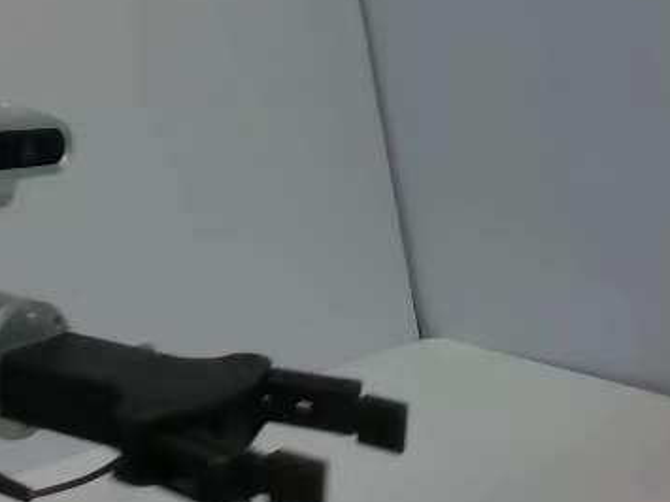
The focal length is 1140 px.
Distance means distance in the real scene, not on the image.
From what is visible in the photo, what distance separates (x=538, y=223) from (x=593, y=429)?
0.541 ft

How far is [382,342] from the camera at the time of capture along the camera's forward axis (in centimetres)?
97.0

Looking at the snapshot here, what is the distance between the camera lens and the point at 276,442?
790 millimetres

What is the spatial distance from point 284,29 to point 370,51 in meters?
0.081

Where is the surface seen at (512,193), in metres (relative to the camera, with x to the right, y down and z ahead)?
(0.128, -0.042, 0.834)

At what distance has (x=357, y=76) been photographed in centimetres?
93.6

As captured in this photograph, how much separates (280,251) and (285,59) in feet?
0.506

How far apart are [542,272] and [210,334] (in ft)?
0.847

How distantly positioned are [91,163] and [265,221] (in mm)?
150

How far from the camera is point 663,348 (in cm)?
74.7

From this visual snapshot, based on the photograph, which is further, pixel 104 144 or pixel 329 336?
pixel 329 336

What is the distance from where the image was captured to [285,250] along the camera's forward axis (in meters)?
0.917

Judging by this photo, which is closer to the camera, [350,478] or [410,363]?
[350,478]

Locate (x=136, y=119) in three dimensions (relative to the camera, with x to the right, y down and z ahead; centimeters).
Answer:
(-14.8, -9.8, 84.5)

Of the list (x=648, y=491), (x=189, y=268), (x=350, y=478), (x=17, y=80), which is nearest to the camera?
(x=648, y=491)

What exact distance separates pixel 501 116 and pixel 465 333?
203 mm

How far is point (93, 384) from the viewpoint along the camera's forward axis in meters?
0.426

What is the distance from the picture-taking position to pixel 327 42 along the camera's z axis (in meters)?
0.919

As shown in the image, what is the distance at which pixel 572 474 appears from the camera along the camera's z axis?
654 millimetres

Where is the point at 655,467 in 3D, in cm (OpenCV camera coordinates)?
(17.5, 11.8, 64.6)

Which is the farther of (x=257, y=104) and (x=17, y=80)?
(x=257, y=104)

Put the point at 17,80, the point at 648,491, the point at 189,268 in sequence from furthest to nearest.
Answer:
1. the point at 189,268
2. the point at 17,80
3. the point at 648,491

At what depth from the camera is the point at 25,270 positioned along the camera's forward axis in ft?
2.672
